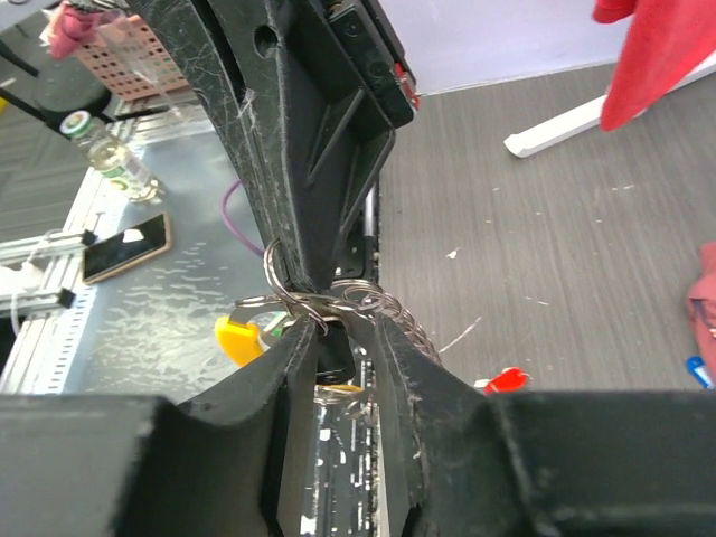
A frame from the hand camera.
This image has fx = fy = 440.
Input: How far left or right of the fingertips is the red cloth at pixel x=672, y=33?
Output: right by 10.8 in
Input: How far does the hand have to reach forward to get level with the red cloth at pixel x=672, y=33?
Output: about 12.3 in
